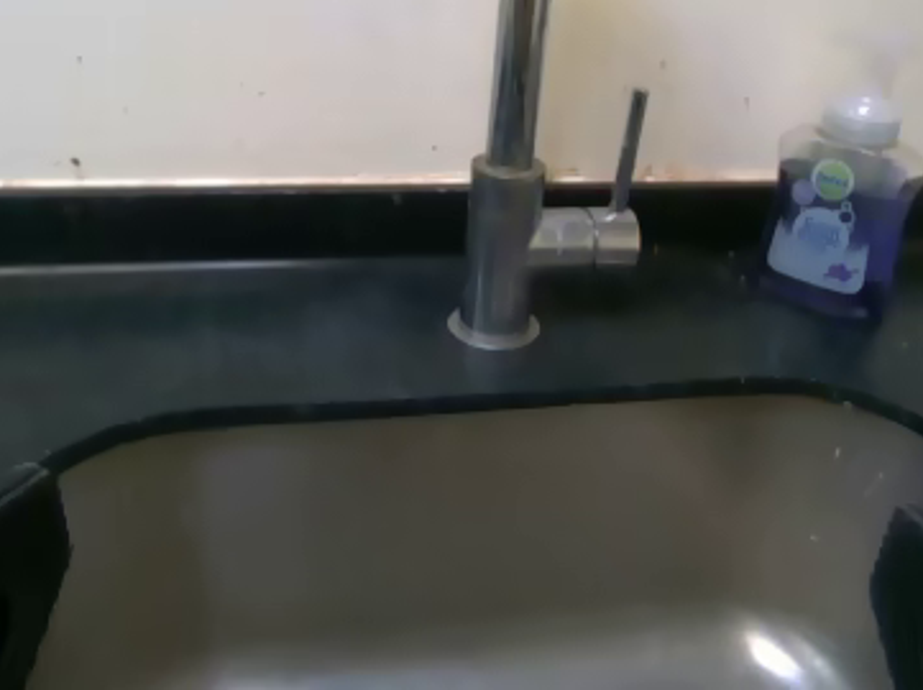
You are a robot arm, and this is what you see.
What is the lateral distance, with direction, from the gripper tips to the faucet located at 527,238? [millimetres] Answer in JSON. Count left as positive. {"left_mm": -23}
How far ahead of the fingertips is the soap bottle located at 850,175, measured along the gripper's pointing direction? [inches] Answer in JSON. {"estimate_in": 13.5}
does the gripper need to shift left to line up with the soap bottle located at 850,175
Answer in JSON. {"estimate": false}
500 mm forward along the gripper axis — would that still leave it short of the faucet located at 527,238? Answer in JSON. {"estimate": false}
